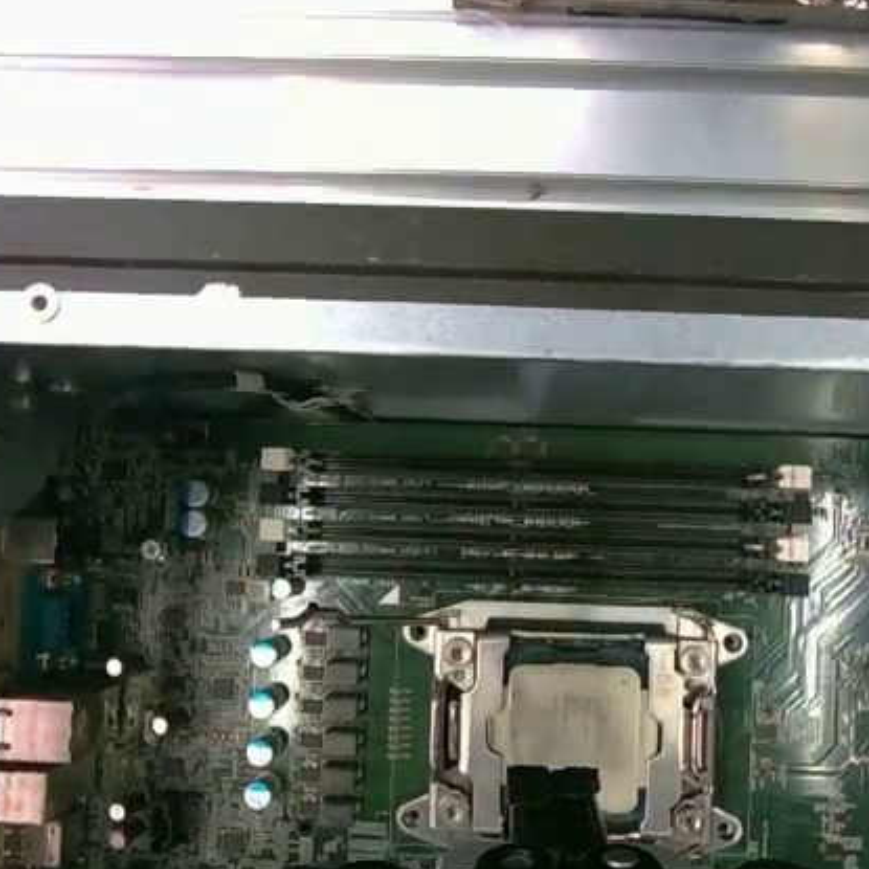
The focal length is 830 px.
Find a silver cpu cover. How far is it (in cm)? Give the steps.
Position in the image: (555, 685)
Edge pixels: (432, 722), (715, 729)
Size in the image = √((715 - 432)² + (729 - 722)²) = 283 px
Physical size ≈ 8.3 cm
Distance = focal length × physical size / size in the image = 830 × 8.3 / 283 = 24.3 cm
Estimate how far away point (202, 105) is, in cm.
28.1
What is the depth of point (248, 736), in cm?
24.9
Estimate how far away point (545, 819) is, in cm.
13.6
